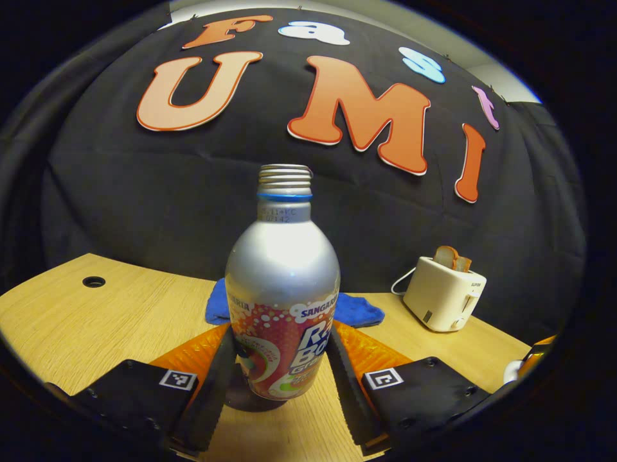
**Question:** Identify whichever of point (221, 215) and point (232, 345) lies farther from the camera.
**Answer:** point (221, 215)

**Question:** Identify whichever of point (161, 364) and point (184, 344) lies farther from the camera.
**Answer:** point (184, 344)

**Question:** Identify whichever of point (155, 212) and point (265, 326) lies farther from the camera.
**Answer:** point (155, 212)

**Question:** Find out if point (263, 249) is farther than 5in from the camera
**Answer:** No

